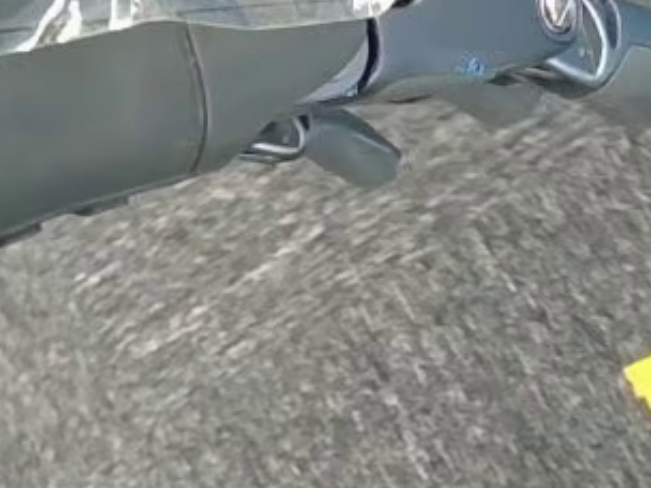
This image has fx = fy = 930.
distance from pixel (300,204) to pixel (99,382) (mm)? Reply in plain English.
The estimated distance from pixel (99,382) to pixel (300,204) is 210 millimetres.
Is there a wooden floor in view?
no
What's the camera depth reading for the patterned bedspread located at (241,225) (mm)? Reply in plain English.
I don't see a patterned bedspread.
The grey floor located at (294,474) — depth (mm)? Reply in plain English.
Seen from the camera, the grey floor located at (294,474) lies at a depth of 649 millimetres.
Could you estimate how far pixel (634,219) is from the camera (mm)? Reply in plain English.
Relative to the camera, pixel (634,219) sits at a depth of 563 millimetres.
